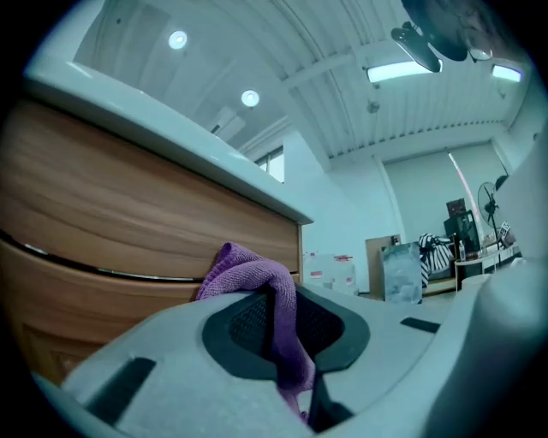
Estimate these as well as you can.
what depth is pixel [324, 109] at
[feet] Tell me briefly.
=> Relative to the camera, pixel [324, 109] sits at a depth of 5.5 feet.
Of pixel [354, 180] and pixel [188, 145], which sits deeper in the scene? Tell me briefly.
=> Depth comparison of pixel [354, 180] and pixel [188, 145]: the farther is pixel [354, 180].
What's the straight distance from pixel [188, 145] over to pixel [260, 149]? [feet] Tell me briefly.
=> A straight line from pixel [188, 145] to pixel [260, 149] would be 18.4 feet long.
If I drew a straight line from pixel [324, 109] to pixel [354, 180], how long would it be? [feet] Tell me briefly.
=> The estimated distance from pixel [354, 180] to pixel [324, 109] is 4.9 feet.
